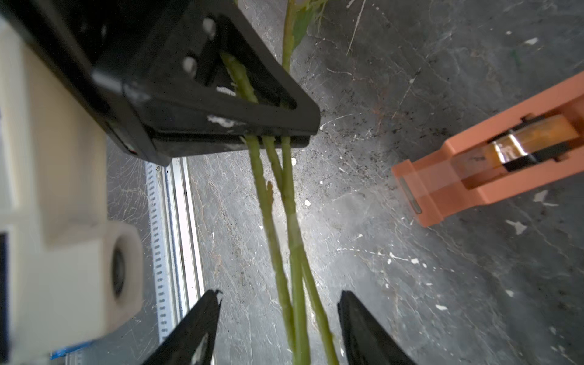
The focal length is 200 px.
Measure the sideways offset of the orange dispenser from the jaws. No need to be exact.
Just about 13 cm right.

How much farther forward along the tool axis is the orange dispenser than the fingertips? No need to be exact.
Approx. 5 cm.

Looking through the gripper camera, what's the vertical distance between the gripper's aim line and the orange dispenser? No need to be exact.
I'd say 5 cm up.

